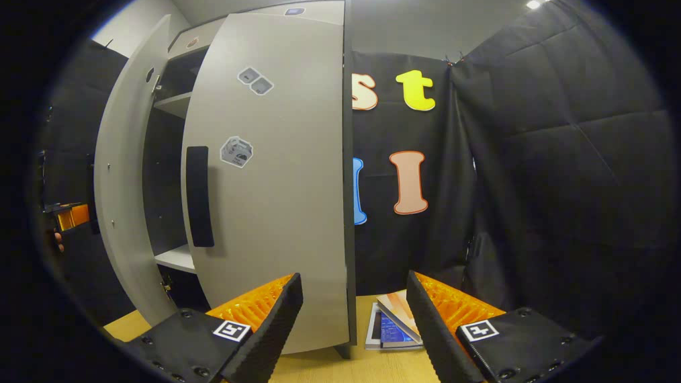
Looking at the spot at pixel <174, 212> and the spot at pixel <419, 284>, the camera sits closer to the spot at pixel <419, 284>.
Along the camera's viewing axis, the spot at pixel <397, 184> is 37 in out.
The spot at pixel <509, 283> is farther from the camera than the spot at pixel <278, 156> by 11 in.
